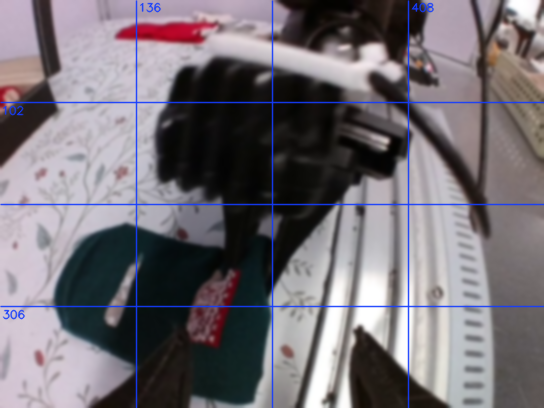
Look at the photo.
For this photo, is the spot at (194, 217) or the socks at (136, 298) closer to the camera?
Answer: The socks at (136, 298).
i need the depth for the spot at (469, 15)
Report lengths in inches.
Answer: 18.2 inches.
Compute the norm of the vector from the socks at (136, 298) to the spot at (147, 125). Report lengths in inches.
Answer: 7.4 inches.
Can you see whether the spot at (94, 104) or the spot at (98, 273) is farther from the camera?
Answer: The spot at (94, 104).
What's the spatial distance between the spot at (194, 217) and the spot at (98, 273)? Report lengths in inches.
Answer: 3.1 inches.
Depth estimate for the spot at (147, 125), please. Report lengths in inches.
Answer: 10.9 inches.
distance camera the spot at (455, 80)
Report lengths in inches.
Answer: 17.3 inches.
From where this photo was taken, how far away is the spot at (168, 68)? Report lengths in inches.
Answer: 14.6 inches.
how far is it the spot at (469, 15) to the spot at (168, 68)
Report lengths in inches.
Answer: 25.8 inches.
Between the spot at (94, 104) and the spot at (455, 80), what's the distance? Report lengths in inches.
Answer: 23.5 inches.
